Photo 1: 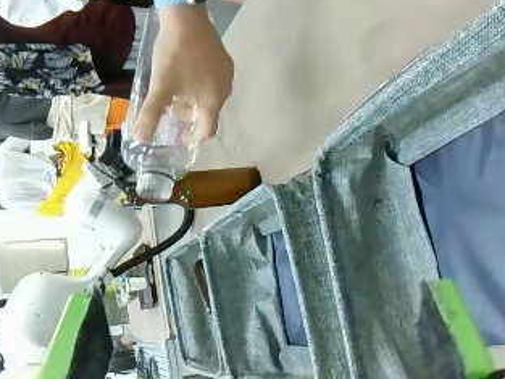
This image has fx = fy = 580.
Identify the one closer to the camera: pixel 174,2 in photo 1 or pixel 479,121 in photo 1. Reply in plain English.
Between pixel 174,2 in photo 1 and pixel 479,121 in photo 1, the one closer to the camera is pixel 479,121 in photo 1.
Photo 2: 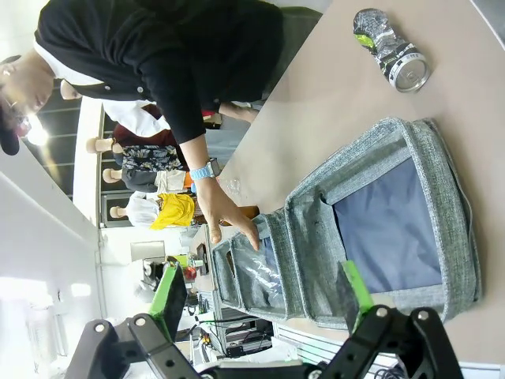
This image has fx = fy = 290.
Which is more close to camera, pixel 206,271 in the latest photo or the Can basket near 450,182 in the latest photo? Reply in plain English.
Comparing how far pixel 206,271 in the latest photo and the Can basket near 450,182 in the latest photo are from the camera, the nearer is the Can basket near 450,182 in the latest photo.
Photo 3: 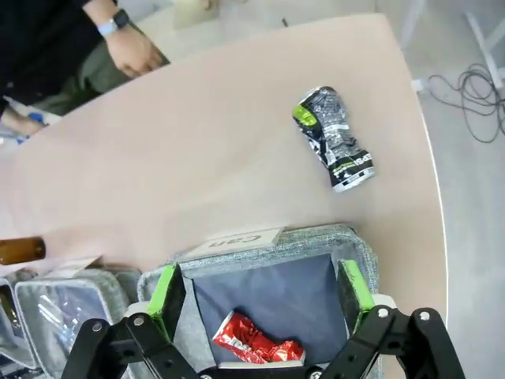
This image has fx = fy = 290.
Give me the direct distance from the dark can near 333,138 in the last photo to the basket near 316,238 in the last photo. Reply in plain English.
A straight line from the dark can near 333,138 in the last photo to the basket near 316,238 in the last photo would be 4.7 inches long.
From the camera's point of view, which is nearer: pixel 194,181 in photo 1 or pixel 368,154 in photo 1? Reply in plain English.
From the camera's viewpoint, the closer of pixel 194,181 in photo 1 and pixel 368,154 in photo 1 is pixel 368,154 in photo 1.
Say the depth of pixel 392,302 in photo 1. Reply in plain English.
From the lens, pixel 392,302 in photo 1 is about 19.3 inches away.
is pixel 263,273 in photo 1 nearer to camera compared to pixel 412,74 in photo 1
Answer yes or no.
No
